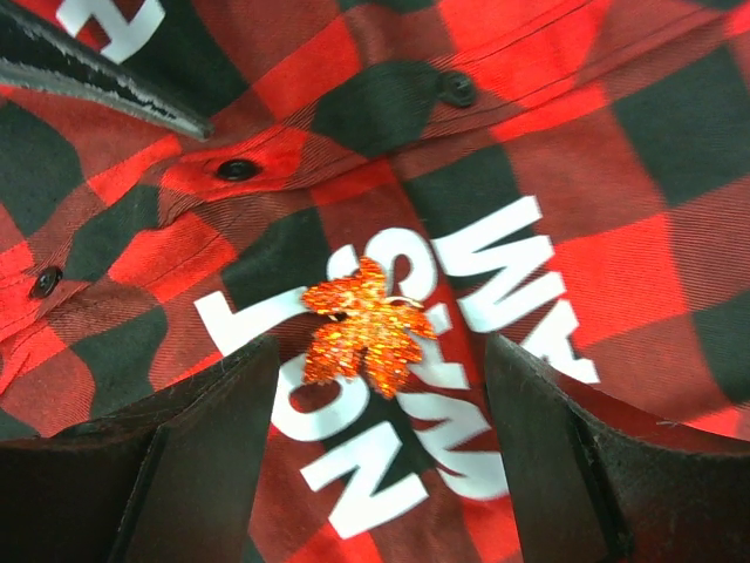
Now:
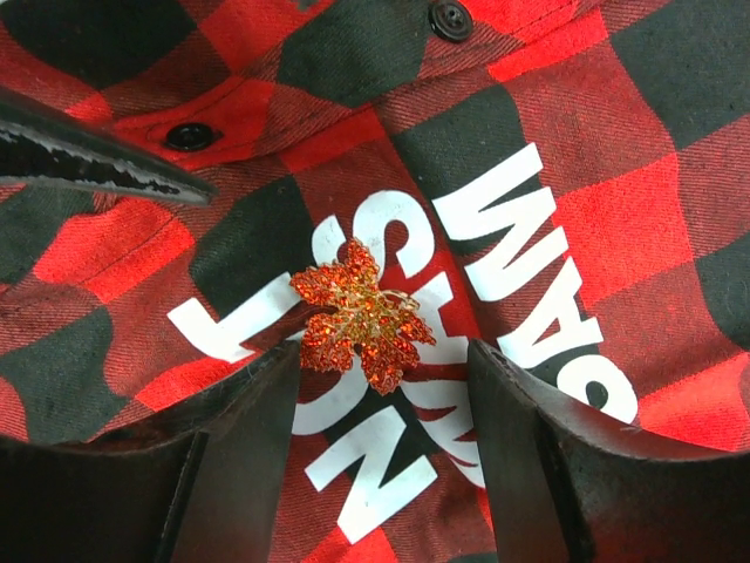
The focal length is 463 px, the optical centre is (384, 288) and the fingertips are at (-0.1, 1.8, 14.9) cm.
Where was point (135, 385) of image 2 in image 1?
[178, 372]
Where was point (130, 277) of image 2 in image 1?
[183, 282]
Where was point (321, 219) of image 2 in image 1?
[338, 247]
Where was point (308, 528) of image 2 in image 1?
[303, 521]
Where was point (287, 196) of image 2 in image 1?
[310, 224]
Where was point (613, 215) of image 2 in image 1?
[605, 264]
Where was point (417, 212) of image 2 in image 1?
[421, 249]
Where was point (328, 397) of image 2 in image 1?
[328, 409]
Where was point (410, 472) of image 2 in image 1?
[401, 486]
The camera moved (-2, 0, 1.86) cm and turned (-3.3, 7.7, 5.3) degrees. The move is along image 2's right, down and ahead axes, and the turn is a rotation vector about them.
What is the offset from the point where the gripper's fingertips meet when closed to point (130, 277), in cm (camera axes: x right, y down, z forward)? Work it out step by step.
Match in image 1: (183, 282)
Lens distortion: small
Without the rotation = (183, 282) rotated by (3.3, -7.7, -5.3) degrees = (103, 277)
Parallax in x = 103 - 130 = -27 px
Pixels from centre = 103 - 384 = -281 px
Depth = (focal length * move right - pixels from centre * move ahead) / parallax = (463 * (-2) - (-281) * 1.86) / (-27) = (-926 - (-522.66)) / (-27) = -403.34 / (-27) = 14.9 cm
Right of the camera = (x - centre x) * depth / focal length = (130 - 384) * 14.9 / 463 = -8.2 cm
Down from the camera = (y - centre y) * depth / focal length = (277 - 288) * 14.9 / 463 = -0.4 cm
Offset = (right, down, depth) - fingertips = (-8.2, -0.4, 14.9) - (-0.1, 1.8, 14.9) = (-8.1, -2.2, 0.0) cm
Between the fingers? no
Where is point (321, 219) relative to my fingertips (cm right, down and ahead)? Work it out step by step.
Match in image 1: (338, 247)
Lens distortion: small
Without the rotation = (338, 247) rotated by (3.3, -7.7, -5.3) degrees = (268, 226)
Parallax in x = 268 - 321 = -53 px
Pixels from centre = 268 - 384 = -116 px
Depth = (focal length * move right - pixels from centre * move ahead) / parallax = (463 * (-2) - (-116) * 1.86) / (-53) = (-926 - (-215.76)) / (-53) = -710.24 / (-53) = 13.4 cm
Right of the camera = (x - centre x) * depth / focal length = (321 - 384) * 13.4 / 463 = -1.8 cm
Down from the camera = (y - centre y) * depth / focal length = (219 - 288) * 13.4 / 463 = -2.0 cm
Offset = (right, down, depth) - fingertips = (-1.8, -2.0, 13.4) - (-0.1, 1.8, 14.9) = (-1.7, -3.8, -1.5) cm
Between the fingers? no
